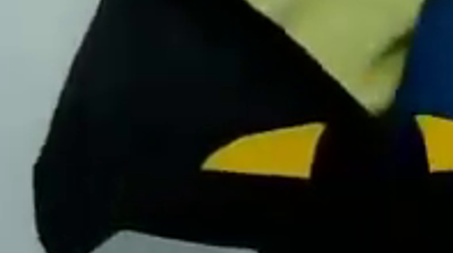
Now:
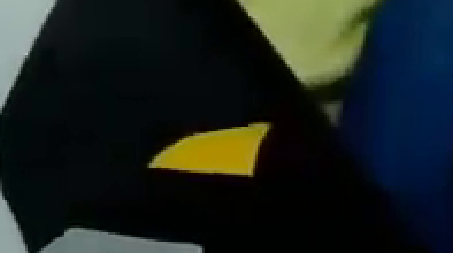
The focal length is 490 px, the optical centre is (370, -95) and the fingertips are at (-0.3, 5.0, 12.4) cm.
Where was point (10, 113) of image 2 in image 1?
[47, 159]
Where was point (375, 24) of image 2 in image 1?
[410, 58]
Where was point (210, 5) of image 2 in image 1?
[251, 41]
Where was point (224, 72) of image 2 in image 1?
[275, 112]
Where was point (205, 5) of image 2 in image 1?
[243, 41]
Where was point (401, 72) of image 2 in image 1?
[444, 100]
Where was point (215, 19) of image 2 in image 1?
[256, 55]
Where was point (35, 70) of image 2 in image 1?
[69, 113]
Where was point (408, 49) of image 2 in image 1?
[447, 79]
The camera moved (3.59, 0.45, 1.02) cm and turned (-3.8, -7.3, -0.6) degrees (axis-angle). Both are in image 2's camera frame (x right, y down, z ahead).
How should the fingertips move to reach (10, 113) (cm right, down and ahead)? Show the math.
Match in image 1: (47, 159)
Lens distortion: too large to triangulate
Depth ≈ 13.3 cm
Right of the camera ≈ -13.4 cm
Down from the camera ≈ 7.8 cm
Offset = (right, down, depth) - fingertips = (-13.4, 7.8, 13.3) - (-0.3, 5.0, 12.4) = (-13.1, 2.8, 0.9) cm
Would closing now pinch that exact spot? no
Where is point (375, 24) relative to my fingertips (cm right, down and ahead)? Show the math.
Match in image 1: (410, 58)
Lens distortion: small
Without the rotation = (410, 58) rotated by (3.8, 7.3, 0.6) degrees = (471, 26)
Shift in x = 471 - 375 = 96 px
Pixels from centre = 471 - 370 = 101 px
Depth = (focal length × move right - pixels from centre × move ahead) / shift = (490 × 3.59 - 101 × 1.02) / 96 = (1759.1 - 103.02) / 96 = 1656.08 / 96 = 17.3 cm
Right of the camera = (x - centre x) × depth / focal length = (375 - 370) × 17.3 / 490 = 0.2 cm
Down from the camera = (y - centre y) × depth / focal length = (24 - (-95)) × 17.3 / 490 = 4.2 cm
Offset = (right, down, depth) - fingertips = (0.2, 4.2, 17.3) - (-0.3, 5.0, 12.4) = (0.5, -0.8, 4.9) cm
Would closing now pinch that exact spot? no
